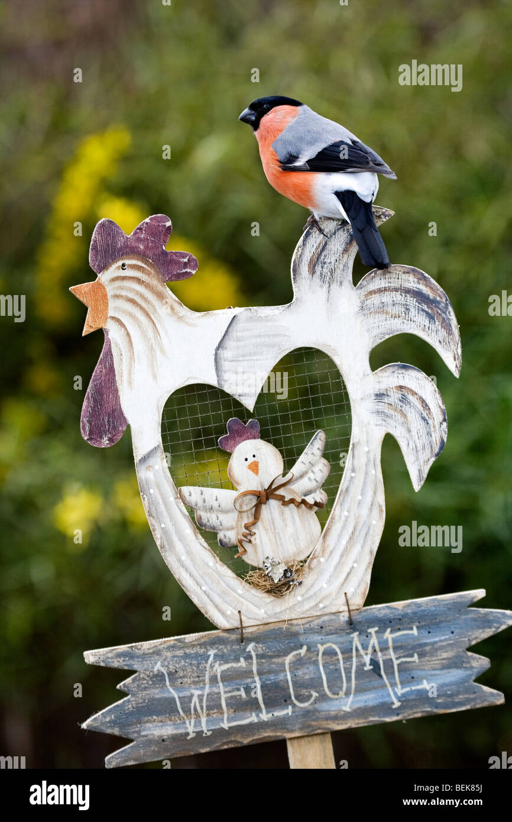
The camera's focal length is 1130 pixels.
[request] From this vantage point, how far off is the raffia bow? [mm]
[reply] 782 millimetres
